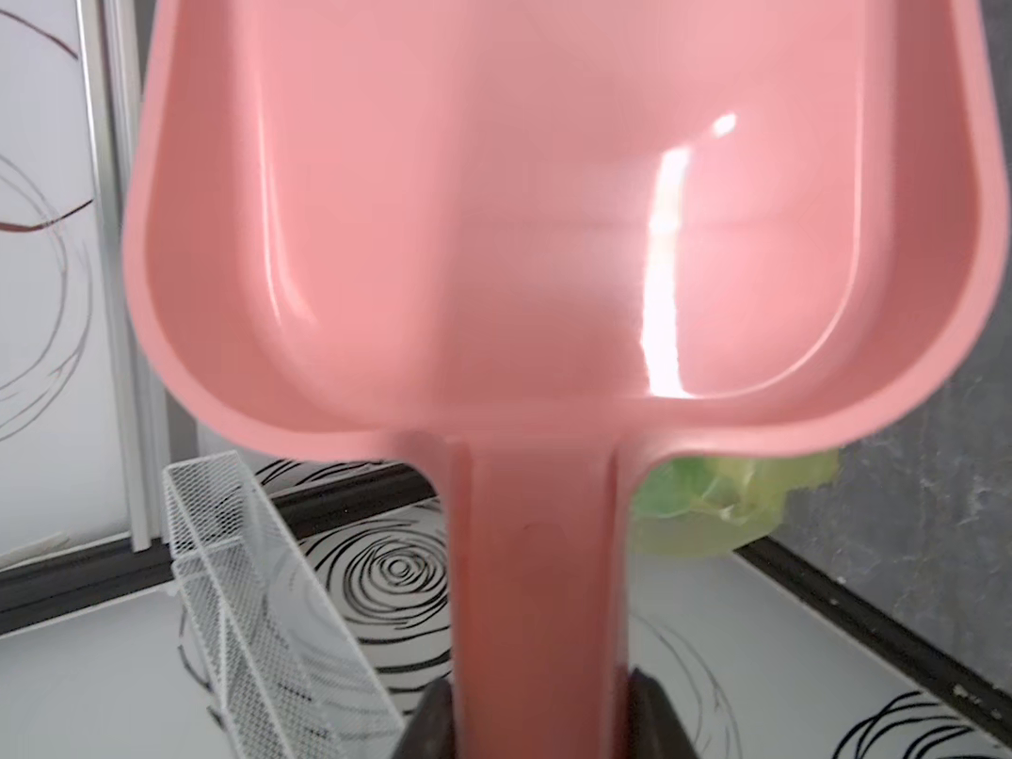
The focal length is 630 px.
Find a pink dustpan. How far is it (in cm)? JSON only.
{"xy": [568, 203], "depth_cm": 12.7}
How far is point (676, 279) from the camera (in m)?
0.125
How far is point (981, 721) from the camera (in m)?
0.462
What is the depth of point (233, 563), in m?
0.463
